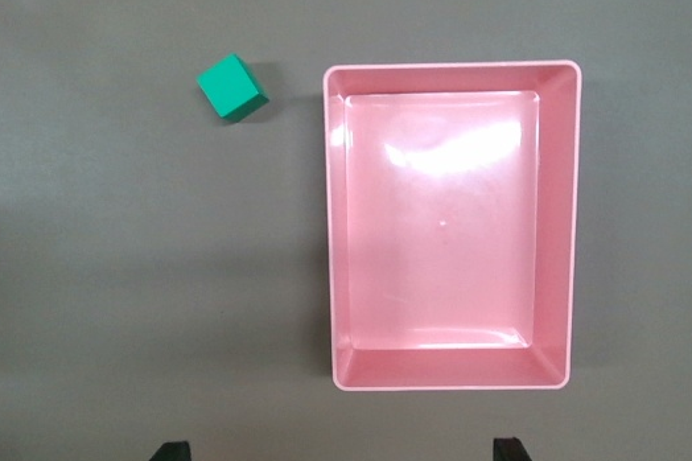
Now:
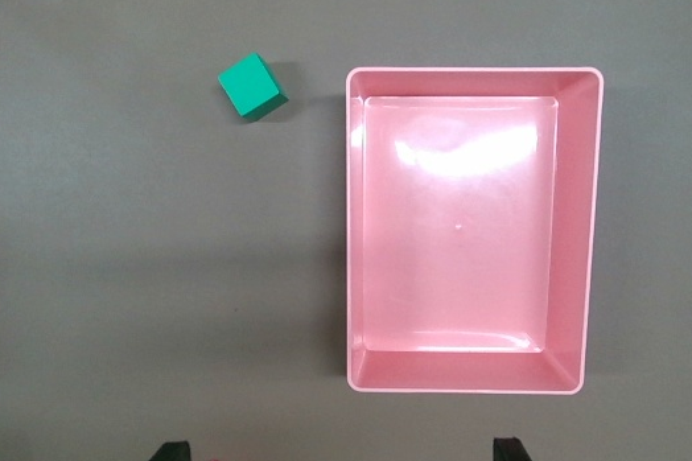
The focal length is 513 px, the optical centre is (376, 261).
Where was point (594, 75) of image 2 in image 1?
[572, 69]
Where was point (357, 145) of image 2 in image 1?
[337, 145]
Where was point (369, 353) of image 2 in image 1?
[356, 352]
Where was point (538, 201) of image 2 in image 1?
[521, 196]
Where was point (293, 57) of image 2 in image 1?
[273, 57]
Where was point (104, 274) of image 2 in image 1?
[90, 279]
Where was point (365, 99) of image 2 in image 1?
[345, 98]
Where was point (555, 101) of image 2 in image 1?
[536, 95]
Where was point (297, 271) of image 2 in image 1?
[282, 272]
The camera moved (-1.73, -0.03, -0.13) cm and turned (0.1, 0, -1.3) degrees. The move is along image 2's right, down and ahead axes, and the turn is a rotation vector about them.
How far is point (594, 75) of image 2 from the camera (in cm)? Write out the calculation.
In image 1: (572, 69)
Lens distortion: small
With the camera's turn undone = (572, 69) rotated by (-0.1, 0, 1.3) degrees = (576, 75)
Parallax in x = 576 − 594 = -18 px
Pixels from centre = 576 − 376 = 200 px
Depth = (focal length × move right − pixels from centre × move ahead) / parallax = (513 × (-1.73) − 200 × (-0.13)) / (-18) = (-887.49 − (-26)) / (-18) = -861.49 / (-18) = 47.9 cm
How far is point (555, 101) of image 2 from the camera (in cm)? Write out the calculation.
In image 1: (536, 95)
Lens distortion: small
With the camera's turn undone = (536, 95) rotated by (-0.1, 0, 1.3) degrees = (540, 100)
Parallax in x = 540 − 555 = -15 px
Pixels from centre = 540 − 376 = 164 px
Depth = (focal length × move right − pixels from centre × move ahead) / parallax = (513 × (-1.73) − 164 × (-0.13)) / (-15) = (-887.49 − (-21.32)) / (-15) = -866.17 / (-15) = 57.7 cm
